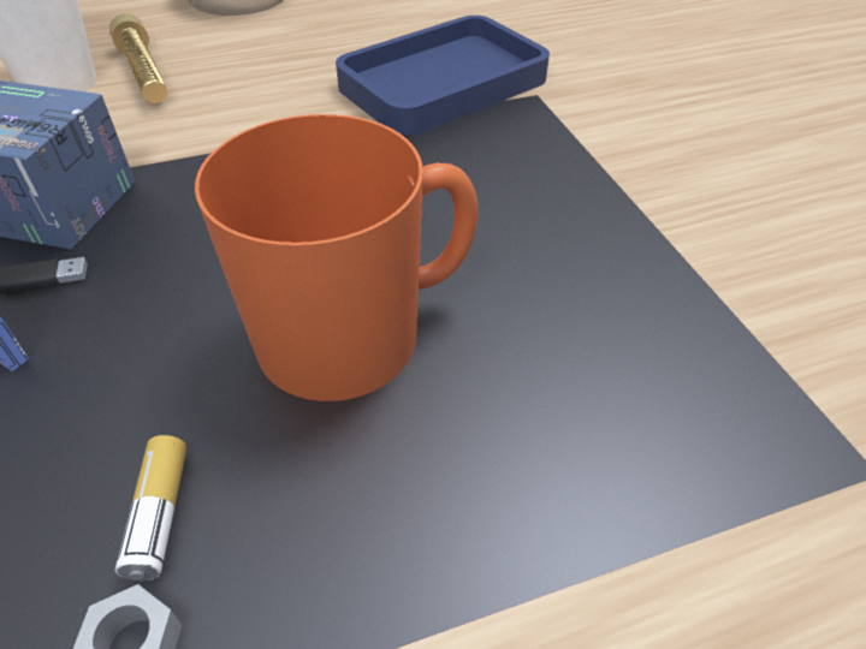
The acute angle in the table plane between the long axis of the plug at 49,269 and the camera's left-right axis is 14 deg.
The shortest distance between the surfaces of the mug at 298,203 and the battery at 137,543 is 44 mm.
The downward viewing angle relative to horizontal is 47 deg.
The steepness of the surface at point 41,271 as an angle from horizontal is 2 deg.
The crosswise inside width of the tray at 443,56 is 76 mm.
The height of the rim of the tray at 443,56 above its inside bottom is 13 mm.
